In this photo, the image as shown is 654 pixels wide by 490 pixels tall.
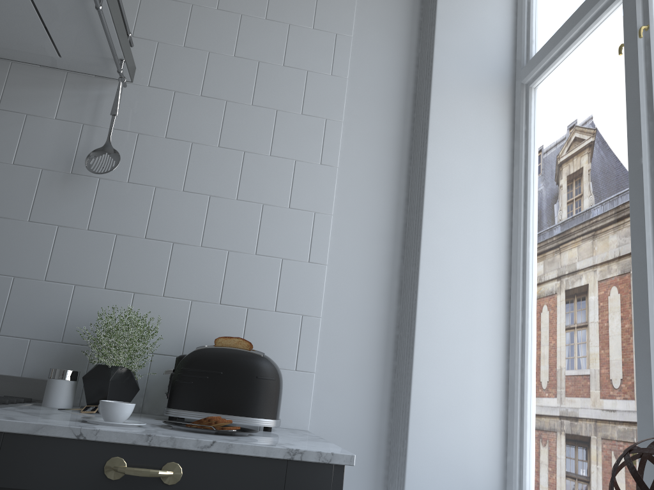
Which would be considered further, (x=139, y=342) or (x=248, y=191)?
(x=248, y=191)

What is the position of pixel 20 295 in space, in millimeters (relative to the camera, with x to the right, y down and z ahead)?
(-869, 142, 1608)

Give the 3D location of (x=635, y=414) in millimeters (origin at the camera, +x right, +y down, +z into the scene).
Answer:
(660, 362, 1210)

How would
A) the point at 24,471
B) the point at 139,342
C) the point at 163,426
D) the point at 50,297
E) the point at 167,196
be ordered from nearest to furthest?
the point at 24,471 < the point at 163,426 < the point at 139,342 < the point at 50,297 < the point at 167,196

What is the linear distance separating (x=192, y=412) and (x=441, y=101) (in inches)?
49.3

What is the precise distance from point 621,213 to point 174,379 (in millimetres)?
1173

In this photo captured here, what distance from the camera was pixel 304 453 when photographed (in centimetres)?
104

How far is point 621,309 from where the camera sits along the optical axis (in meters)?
1.30

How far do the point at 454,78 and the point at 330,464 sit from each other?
138cm

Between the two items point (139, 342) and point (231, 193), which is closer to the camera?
point (139, 342)

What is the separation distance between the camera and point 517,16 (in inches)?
80.3

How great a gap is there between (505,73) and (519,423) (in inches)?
45.9

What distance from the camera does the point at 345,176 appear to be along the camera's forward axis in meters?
1.87

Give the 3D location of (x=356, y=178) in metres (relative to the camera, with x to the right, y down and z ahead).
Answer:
(0.10, -0.22, 1.87)

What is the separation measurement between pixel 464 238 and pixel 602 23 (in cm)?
71

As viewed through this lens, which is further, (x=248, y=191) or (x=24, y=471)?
(x=248, y=191)

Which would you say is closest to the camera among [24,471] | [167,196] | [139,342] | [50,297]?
[24,471]

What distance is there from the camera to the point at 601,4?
1.52 m

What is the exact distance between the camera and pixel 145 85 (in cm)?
183

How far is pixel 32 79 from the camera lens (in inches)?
69.6

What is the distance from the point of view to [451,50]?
1955 mm

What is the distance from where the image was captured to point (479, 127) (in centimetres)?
190

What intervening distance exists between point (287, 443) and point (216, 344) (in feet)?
1.47
